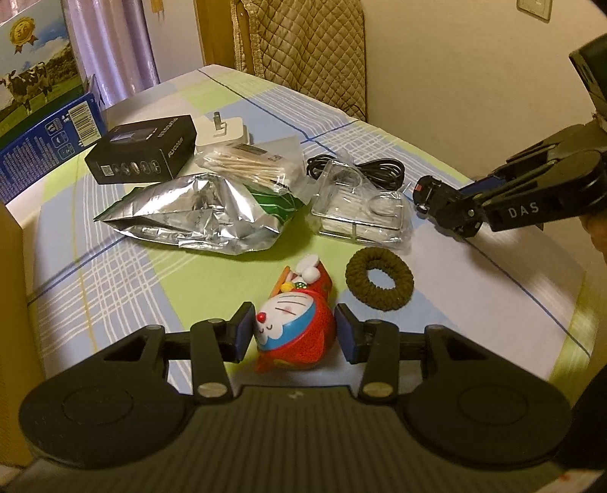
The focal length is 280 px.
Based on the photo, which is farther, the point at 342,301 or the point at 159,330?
the point at 342,301

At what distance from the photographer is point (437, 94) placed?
63.7 cm

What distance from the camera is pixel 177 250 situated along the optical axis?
225 mm

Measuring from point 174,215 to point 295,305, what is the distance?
133mm

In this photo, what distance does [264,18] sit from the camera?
517 millimetres

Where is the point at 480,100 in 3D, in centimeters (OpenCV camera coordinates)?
(46.8, -35.4, 53.9)

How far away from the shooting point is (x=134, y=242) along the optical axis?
23.3cm

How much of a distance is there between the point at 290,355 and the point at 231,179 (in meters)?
0.139

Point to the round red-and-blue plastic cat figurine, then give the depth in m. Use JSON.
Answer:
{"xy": [294, 326], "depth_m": 0.129}

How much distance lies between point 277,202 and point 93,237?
0.660ft

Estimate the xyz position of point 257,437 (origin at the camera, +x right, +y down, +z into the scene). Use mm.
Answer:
(-8, 39, 46)

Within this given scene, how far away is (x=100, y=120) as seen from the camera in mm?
354

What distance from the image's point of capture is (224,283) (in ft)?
0.666

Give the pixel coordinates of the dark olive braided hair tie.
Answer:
[379,283]

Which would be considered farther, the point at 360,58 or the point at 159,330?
the point at 360,58

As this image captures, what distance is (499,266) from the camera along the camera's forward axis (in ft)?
0.639

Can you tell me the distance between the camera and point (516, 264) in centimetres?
19.3

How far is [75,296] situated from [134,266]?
70 millimetres
